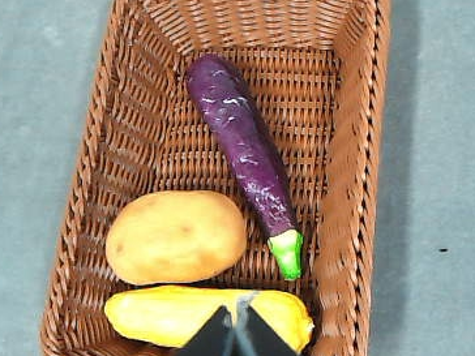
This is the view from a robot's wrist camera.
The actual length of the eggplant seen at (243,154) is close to 155 mm.
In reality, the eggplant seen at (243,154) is 30 mm wide.
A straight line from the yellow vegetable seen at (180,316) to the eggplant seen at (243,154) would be 111 mm long.
